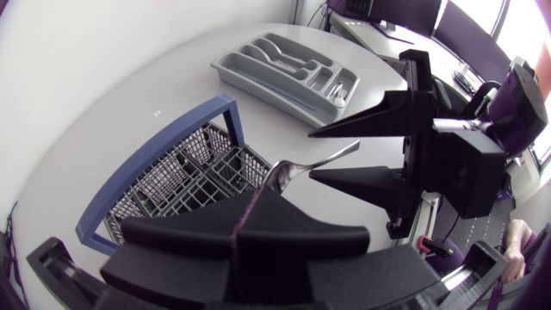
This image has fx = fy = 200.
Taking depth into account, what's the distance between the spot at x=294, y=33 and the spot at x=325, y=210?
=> Approximately 0.741 m.
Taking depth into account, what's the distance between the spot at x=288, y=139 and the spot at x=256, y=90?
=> Approximately 0.146 m.
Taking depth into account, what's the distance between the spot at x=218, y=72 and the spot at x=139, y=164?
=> Approximately 0.479 m.
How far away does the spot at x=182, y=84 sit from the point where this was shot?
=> Roughly 0.510 m.
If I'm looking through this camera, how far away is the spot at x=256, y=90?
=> Its depth is about 0.465 m.
